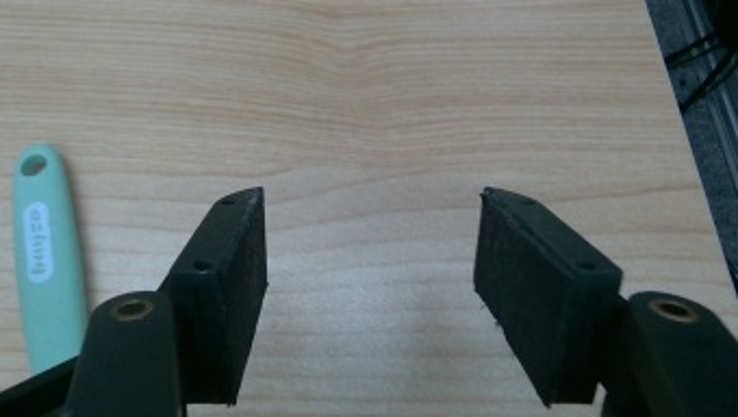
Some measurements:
How far away from the viewer does the handle at pixel (48, 259) sit? Answer: 12.4 cm.
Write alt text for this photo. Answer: An open two-fingered gripper above a wooden table, with a teal handle lying to the left.
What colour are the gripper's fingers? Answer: Black
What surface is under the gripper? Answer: It is a light wooden tabletop with visible grain.
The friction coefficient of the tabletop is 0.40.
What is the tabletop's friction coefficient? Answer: 0.40
